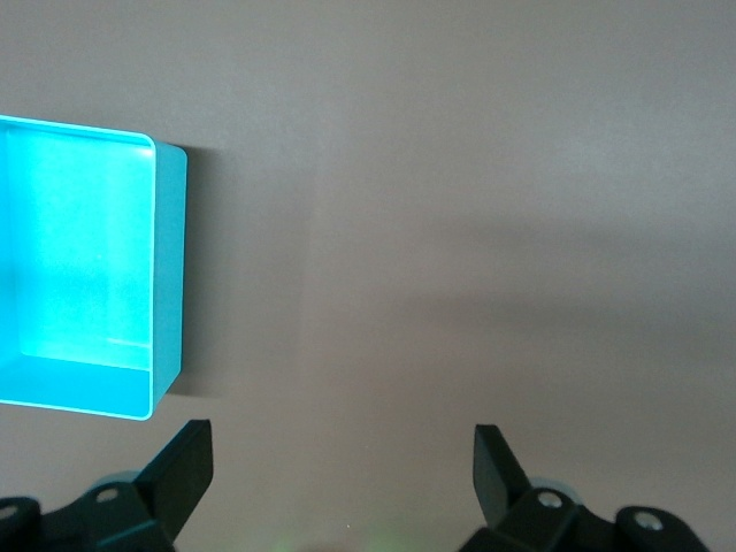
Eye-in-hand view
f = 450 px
Estimate the distance between the camera and the spot at pixel (58,473).
1: 0.436 m
2: 0.294 m
3: 0.647 m
3

Estimate the distance between the camera and the spot at pixel (280,357).
1: 0.600 m
2: 0.409 m
3: 0.878 m
4: 0.280 m
1

Estimate the distance between the camera and the bin at (161,276).
1: 0.501 m
2: 0.840 m
1

Estimate the distance between the camera and the spot at pixel (138,362).
1: 1.256 m
2: 0.291 m
3: 0.604 m
4: 0.140 m
3

Estimate the distance between the camera and the spot at pixel (703,175).
1: 0.917 m
2: 1.563 m
3: 2.664 m
4: 0.538 m
4

Estimate the distance between the camera and the spot at pixel (222,358).
1: 0.602 m
2: 1.299 m
1

What's the distance from my viewpoint to the spot at pixel (263,108)?
1: 0.528 m
2: 4.339 m
3: 2.151 m
4: 1.066 m
1

